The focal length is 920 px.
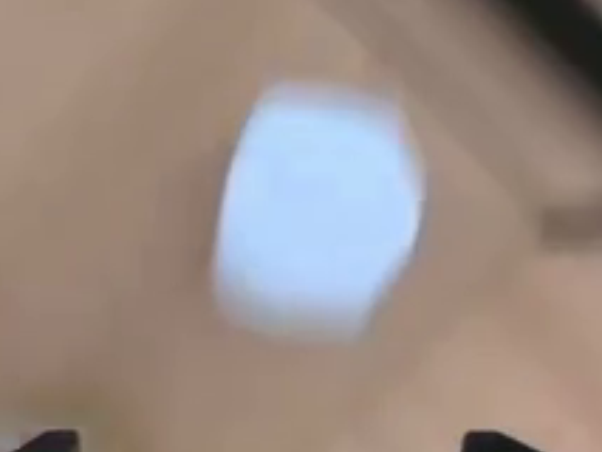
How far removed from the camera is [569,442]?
0.316 m

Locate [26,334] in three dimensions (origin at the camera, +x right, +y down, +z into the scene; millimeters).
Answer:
(-80, 32, 258)

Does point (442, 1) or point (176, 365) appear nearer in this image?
point (176, 365)

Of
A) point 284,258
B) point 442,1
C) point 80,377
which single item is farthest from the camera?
point 442,1

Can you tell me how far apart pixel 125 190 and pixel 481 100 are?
4.95 inches

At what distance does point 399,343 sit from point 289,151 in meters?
0.100

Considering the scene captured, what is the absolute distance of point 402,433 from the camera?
1.020 ft

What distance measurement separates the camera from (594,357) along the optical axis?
0.318 meters

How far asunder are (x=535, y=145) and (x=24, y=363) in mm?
181

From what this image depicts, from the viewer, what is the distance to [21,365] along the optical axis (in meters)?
0.258

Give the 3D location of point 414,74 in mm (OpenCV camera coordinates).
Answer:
(31, -42, 272)

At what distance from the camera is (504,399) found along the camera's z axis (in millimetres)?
314

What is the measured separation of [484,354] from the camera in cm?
31.4

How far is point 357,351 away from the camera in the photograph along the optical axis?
267mm

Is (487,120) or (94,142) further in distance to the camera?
(487,120)

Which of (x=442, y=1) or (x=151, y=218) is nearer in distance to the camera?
(x=151, y=218)

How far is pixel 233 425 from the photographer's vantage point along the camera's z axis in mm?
263

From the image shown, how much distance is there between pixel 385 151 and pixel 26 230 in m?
0.121

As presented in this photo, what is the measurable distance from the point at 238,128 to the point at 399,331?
0.075 meters

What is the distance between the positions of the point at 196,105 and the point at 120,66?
0.025 meters

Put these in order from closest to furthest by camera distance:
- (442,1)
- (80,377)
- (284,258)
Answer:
(284,258) < (80,377) < (442,1)

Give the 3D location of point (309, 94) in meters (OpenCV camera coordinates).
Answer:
(0.001, -0.037, 0.269)

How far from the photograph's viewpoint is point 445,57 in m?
0.316
